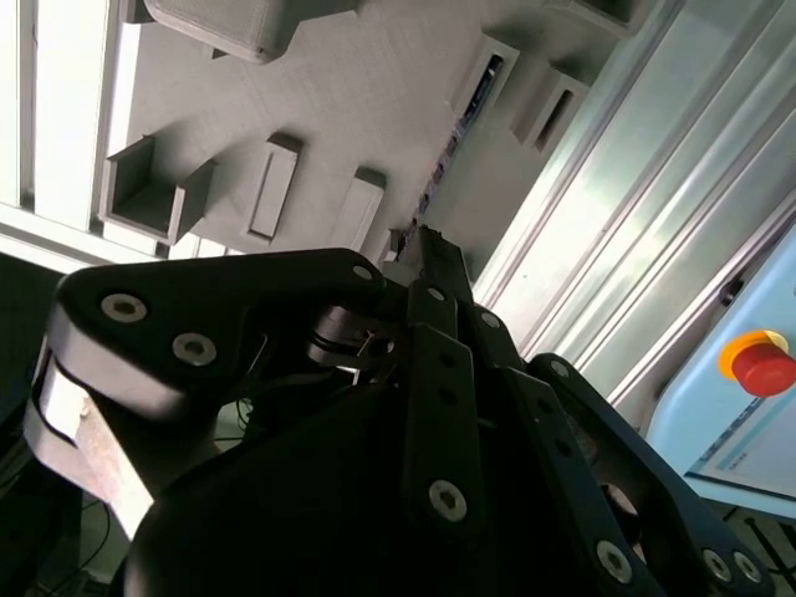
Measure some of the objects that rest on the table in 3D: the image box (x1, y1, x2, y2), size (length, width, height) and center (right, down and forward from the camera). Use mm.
1. gray slotted block: [448, 32, 520, 117]; [35, 17, 28]; [37, -101, 224] mm
2. gray slotted block: [98, 137, 215, 245]; [43, 37, 34]; [-121, -55, 249] mm

